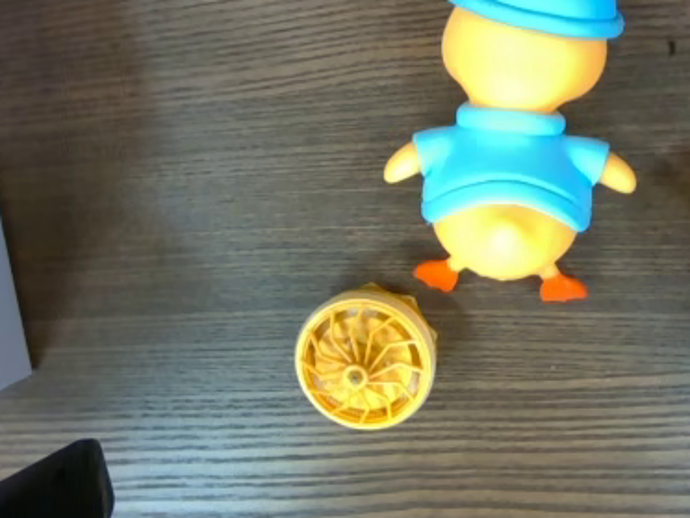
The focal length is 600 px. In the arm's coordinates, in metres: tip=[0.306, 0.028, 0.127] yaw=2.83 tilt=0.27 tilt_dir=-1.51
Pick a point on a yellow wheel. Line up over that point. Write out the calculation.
Yellow wheel: pixel (366, 351)
Spot straight below the gripper: (449, 281)
Gap right in the picture ≈ -0.029 m
Gap up in the picture ≈ -0.023 m
Picture right, in the arm's axes = (cos(yaw), sin(yaw)) = (cos(2.83), sin(2.83)) = (-0.952, 0.307)
Picture up, in the arm's axes = (-sin(yaw), cos(yaw)) = (-0.307, -0.952)
Move = gap right × picture right + gap up × picture up = -0.029 × (-0.952, 0.307) + (-0.023) × (-0.307, -0.952) = (0.035, 0.013) m
Goal = tip + move = (0.306, 0.028) + (0.035, 0.013) = (0.341, 0.041) m
Distance to move = √(0.035² + 0.013²) = 0.037 m
Already lined up (within 0.02 m)? 0.037 ≥ 0.02, so no
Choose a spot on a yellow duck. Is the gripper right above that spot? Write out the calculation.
Yellow duck: pixel (514, 171)
Spot straight below the gripper: (449, 281)
Gap right in the picture ≈ 0.020 m
Gap up in the picture ≈ 0.043 m
Picture right, in the arm's axes = (cos(yaw), sin(yaw)) = (cos(2.83), sin(2.83)) = (-0.952, 0.307)
Picture up, in the arm's axes = (-sin(yaw), cos(yaw)) = (-0.307, -0.952)
Move = gap right × picture right + gap up × picture up = 0.020 × (-0.952, 0.307) + 0.043 × (-0.307, -0.952) = (-0.032, -0.035) m
Goal = tip + move = (0.306, 0.028) + (-0.032, -0.035) = (0.274, -0.007) m
Distance to move = √((-0.032)² + (-0.035)²) = 0.047 m
Lined up (within 0.02 m)? 0.047 ≥ 0.02, so no
